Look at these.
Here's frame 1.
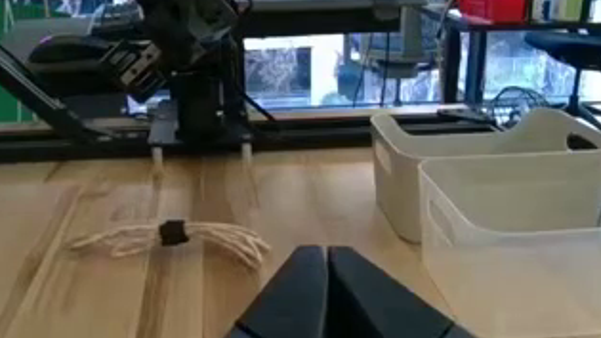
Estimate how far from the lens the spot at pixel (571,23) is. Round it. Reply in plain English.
About 2.4m.
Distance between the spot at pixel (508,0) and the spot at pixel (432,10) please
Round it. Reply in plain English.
About 0.4m apart.
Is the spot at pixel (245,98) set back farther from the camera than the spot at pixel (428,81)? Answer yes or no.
no
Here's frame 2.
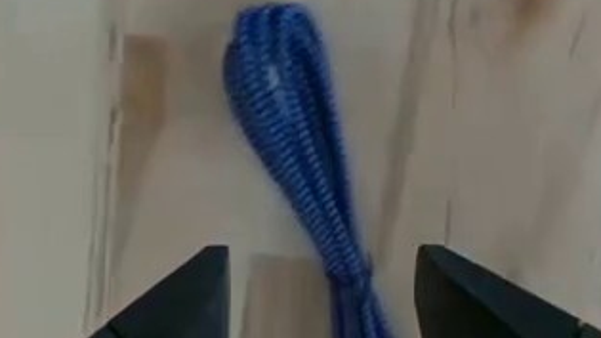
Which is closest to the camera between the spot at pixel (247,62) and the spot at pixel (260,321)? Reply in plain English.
The spot at pixel (247,62) sits closer.
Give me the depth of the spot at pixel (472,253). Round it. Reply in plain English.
It's 0.2m away.
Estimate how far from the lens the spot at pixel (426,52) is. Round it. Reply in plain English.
Depth: 0.2m.
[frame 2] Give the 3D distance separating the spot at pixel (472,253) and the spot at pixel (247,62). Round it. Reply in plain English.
Roughly 0.1m in a straight line.
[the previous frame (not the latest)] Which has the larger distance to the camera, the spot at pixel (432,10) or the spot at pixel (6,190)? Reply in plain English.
The spot at pixel (432,10) is deeper.
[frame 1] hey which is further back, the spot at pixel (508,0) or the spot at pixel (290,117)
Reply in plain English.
It would be the spot at pixel (508,0).
